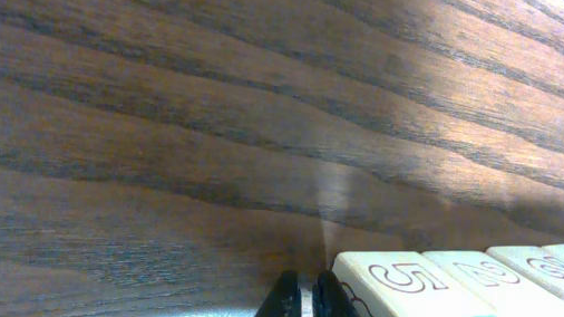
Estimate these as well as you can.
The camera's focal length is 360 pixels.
Operator: how far away is the surface at [326, 174] from the camera in this shot
A: 12 inches
B: 6 inches
C: 2 inches
D: 4 inches
Robot: D
Operator: Is the surface at [373, 230] nearer than 2 inches to the camera or not?
A: No
B: Yes
Robot: A
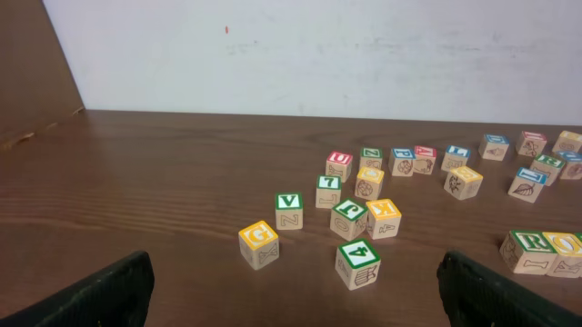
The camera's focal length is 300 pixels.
Operator: how far away is the surface at [520, 203] from the camera in this shot
A: 29 inches
B: 15 inches
Robot: B
Operator: Is the surface at [191, 282] nearer than 27 inches to the camera or not?
A: No
B: Yes
Robot: B
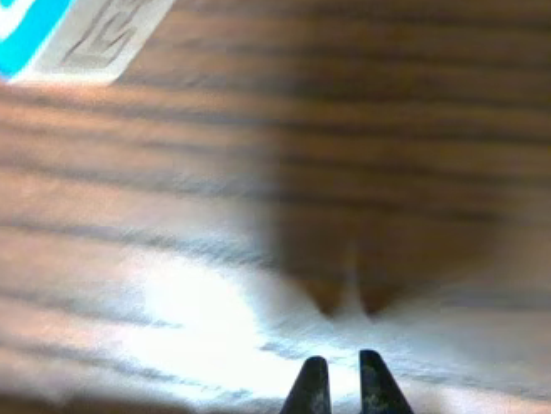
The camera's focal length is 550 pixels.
Operator: how far away is the surface at [513, 52] from the camera in this shot
A: 4 inches
B: 2 inches
Robot: A
Operator: Is the surface at [206, 42] nearer than 6 inches to the camera or not?
A: No
B: Yes
Robot: B
